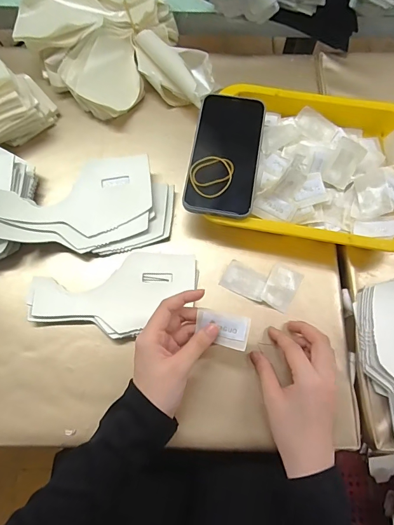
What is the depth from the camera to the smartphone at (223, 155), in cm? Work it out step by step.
Edges: (232, 96), (213, 215)
Real span across the view ≈ 14.3 cm
Span in the image = √((232 - 213)² + (215 - 96)²) = 121 px
Focal length ≈ 360 px
Distance = focal length × real span / span in the image = 360 × 14.3 / 121 = 42.5 cm
